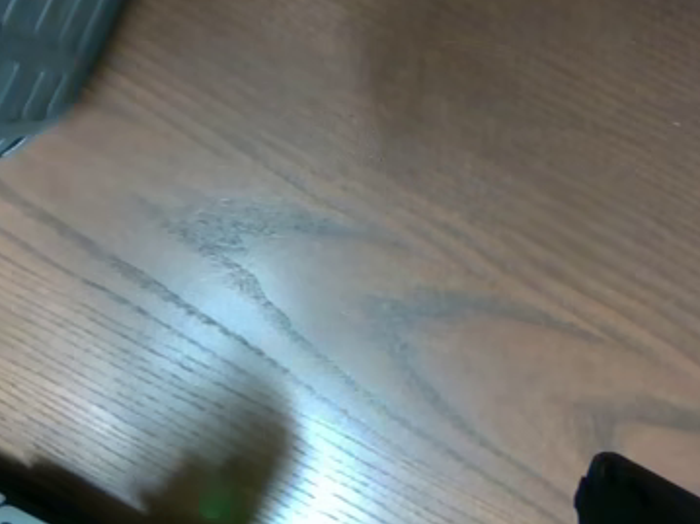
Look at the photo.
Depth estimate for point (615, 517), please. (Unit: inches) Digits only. 3.4
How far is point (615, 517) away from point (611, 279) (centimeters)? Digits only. 23.9
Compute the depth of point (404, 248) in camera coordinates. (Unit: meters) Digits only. 0.306
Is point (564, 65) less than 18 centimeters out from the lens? no
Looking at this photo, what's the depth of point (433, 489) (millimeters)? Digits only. 326
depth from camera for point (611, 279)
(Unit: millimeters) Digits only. 309
